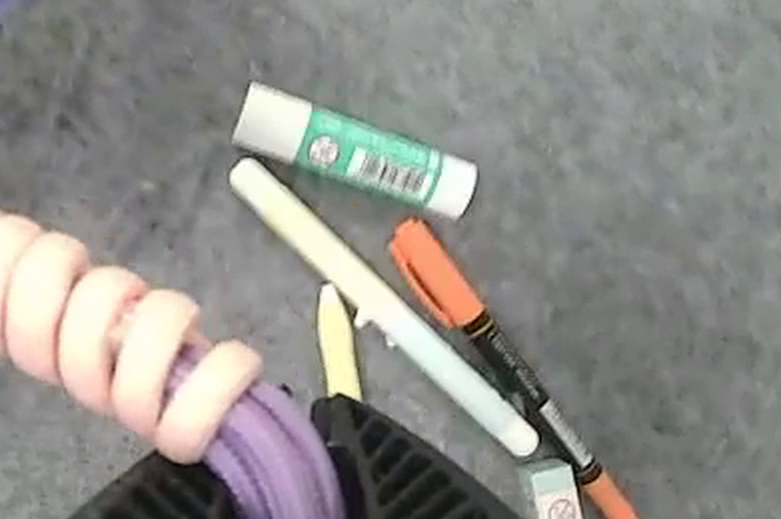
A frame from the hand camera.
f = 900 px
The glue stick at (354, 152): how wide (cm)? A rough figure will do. Approx. 2 cm
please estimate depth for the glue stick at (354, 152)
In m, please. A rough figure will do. Approx. 0.30 m
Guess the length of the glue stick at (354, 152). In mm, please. Approx. 84 mm
